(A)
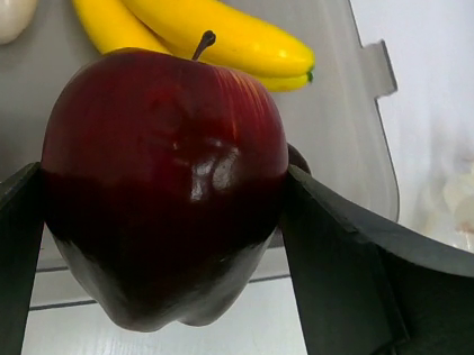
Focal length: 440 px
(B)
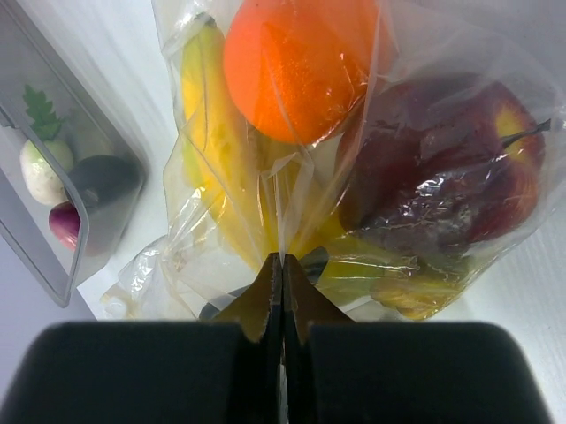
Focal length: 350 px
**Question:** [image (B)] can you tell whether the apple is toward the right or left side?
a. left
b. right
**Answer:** b. right

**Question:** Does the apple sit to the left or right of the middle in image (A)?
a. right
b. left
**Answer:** b. left

